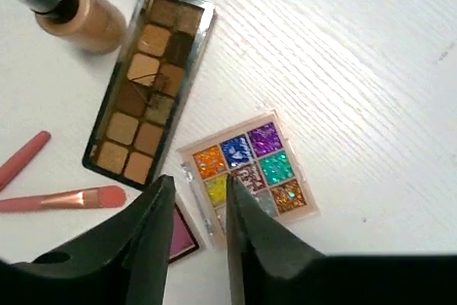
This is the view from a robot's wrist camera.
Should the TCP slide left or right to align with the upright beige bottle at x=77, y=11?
Left.

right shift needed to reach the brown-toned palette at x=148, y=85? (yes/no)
No.

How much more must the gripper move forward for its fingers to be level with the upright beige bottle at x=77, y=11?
118 millimetres.

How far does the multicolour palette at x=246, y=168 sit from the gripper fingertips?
111 millimetres.

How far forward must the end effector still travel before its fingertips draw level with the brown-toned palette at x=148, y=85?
116 millimetres.

